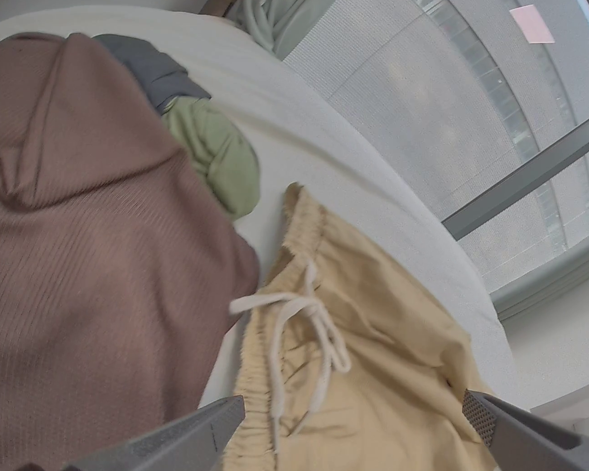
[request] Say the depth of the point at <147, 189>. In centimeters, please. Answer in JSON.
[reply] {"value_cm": 14.8}
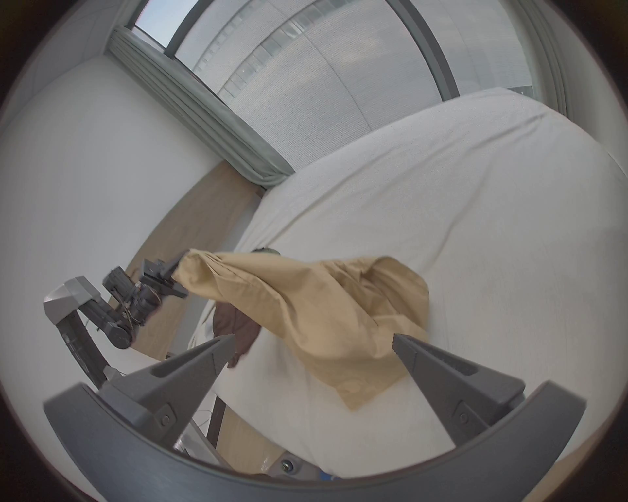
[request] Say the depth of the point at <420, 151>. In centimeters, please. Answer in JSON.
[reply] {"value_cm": 49.8}
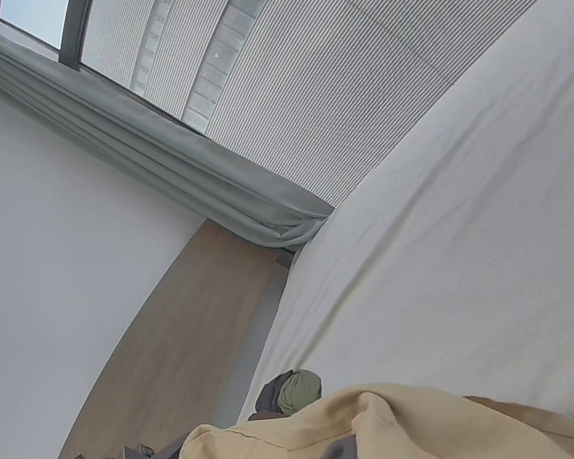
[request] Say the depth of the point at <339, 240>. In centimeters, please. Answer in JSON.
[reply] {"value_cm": 102.7}
